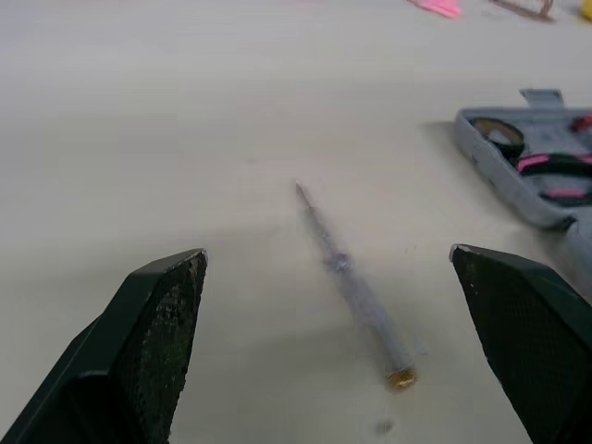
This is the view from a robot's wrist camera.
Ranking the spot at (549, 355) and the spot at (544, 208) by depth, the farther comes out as the spot at (544, 208).
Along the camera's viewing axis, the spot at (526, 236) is 21.4 centimeters out.
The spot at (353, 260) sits 18.5 centimeters from the camera.
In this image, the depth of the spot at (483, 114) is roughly 28.9 centimeters.
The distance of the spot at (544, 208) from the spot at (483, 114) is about 10.9 centimeters.
